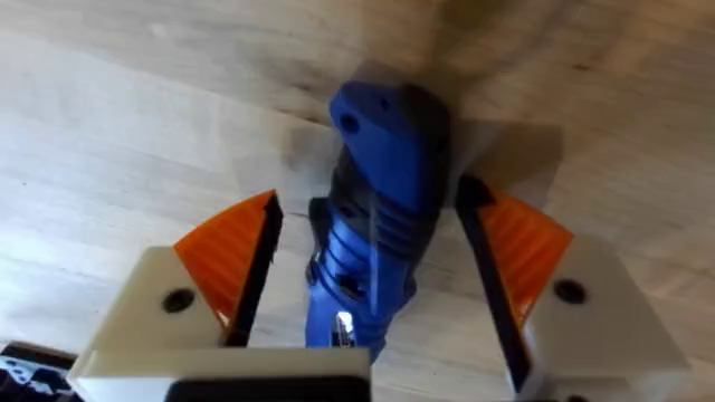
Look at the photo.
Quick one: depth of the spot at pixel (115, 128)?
20.6 centimeters.

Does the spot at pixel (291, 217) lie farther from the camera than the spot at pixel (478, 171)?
Yep.

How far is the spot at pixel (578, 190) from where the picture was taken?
18.7 centimeters.

